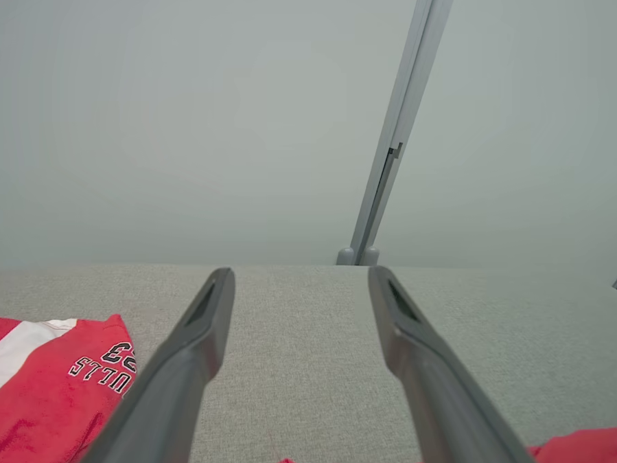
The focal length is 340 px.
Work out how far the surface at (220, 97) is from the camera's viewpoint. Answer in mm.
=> Roughly 599 mm.
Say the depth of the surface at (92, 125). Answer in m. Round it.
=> 0.57 m or so.
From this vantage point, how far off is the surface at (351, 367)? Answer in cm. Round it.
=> The depth is 34 cm.
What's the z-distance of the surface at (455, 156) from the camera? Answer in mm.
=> Depth: 776 mm.
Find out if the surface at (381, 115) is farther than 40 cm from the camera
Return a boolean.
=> True
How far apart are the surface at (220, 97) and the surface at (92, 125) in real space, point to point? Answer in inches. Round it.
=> It comes to 9 in.
